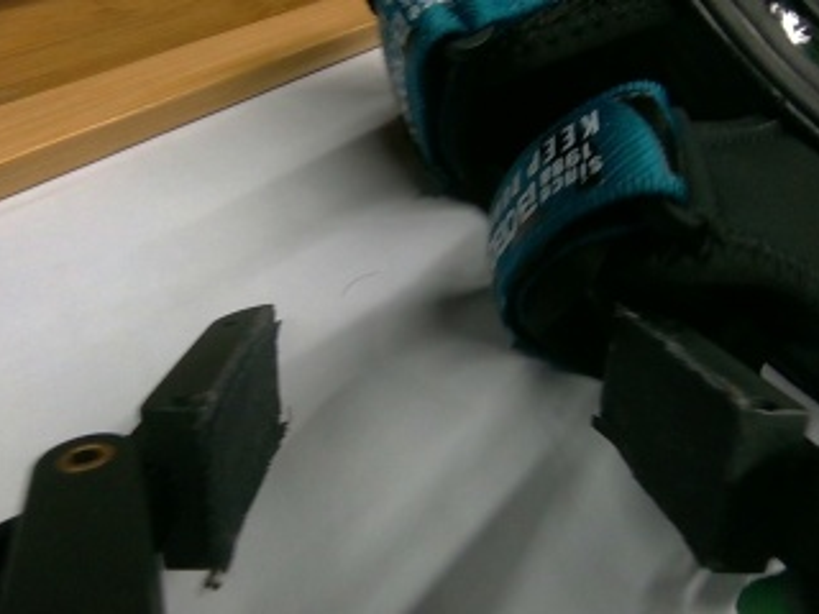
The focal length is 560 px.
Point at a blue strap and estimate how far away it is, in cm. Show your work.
Position in the image: (592, 165)
Endpoints: (492, 257), (674, 120)
Size in the image = sqrt((674 - 492)^2 + (257 - 120)^2) = 228 px
True size ≈ 3.8 cm
Depth = focal length * true size / size in the image = 560 * 3.8 / 228 = 9.3 cm
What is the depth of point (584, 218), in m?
0.089
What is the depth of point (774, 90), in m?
0.108
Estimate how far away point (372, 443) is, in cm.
11.7
